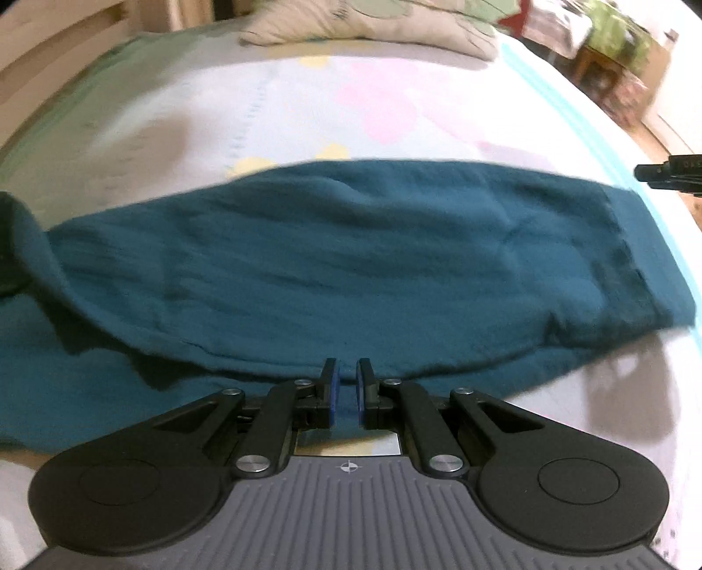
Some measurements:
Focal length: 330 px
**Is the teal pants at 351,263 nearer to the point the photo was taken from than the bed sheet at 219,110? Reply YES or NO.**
YES.

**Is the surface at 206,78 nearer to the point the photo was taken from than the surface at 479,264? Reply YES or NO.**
NO.

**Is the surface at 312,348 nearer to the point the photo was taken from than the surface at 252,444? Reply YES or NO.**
NO.

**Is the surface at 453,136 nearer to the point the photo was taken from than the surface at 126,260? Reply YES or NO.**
NO.

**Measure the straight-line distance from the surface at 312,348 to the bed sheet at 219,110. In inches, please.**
13.8 in.

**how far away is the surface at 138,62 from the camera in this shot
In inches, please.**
21.1 in.

